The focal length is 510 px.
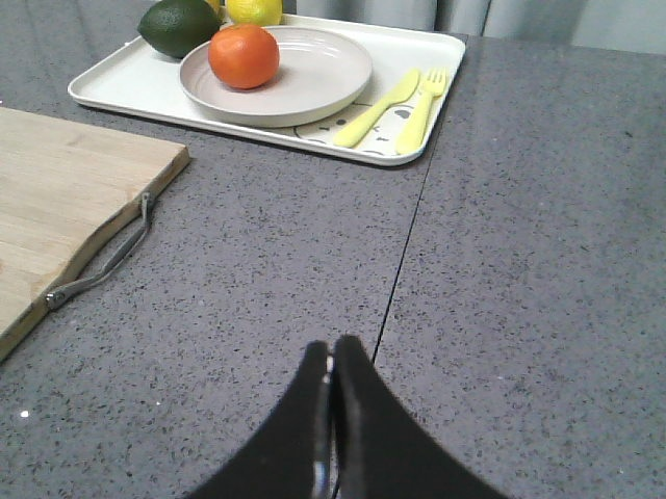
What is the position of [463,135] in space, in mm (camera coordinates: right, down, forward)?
(126, -96, 484)

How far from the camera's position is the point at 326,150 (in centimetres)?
45.1

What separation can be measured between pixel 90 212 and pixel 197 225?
78 mm

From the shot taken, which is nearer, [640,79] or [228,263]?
[228,263]

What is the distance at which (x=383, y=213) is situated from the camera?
40.5 cm

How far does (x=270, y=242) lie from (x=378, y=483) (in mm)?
324

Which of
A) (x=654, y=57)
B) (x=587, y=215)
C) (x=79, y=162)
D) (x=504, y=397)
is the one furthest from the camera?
(x=654, y=57)

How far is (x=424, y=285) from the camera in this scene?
0.350 m

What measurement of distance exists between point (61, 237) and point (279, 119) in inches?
8.09

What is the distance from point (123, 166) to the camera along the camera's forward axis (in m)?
0.428

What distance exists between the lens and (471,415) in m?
0.283

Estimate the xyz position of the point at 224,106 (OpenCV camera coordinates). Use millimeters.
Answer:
(-107, -132, 519)

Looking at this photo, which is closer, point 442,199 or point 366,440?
point 366,440

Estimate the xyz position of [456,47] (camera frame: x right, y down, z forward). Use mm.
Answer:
(147, -221, 599)

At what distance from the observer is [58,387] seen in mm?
300

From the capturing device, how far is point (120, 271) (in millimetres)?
364

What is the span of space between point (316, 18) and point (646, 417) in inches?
24.05

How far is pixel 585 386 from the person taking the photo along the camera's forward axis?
29.4 cm

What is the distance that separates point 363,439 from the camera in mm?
74

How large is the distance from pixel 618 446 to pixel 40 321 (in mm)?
347

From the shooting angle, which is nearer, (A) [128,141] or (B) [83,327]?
(B) [83,327]

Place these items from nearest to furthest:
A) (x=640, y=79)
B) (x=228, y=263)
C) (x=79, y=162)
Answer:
(x=228, y=263) → (x=79, y=162) → (x=640, y=79)

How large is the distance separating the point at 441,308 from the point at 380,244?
6.9 centimetres
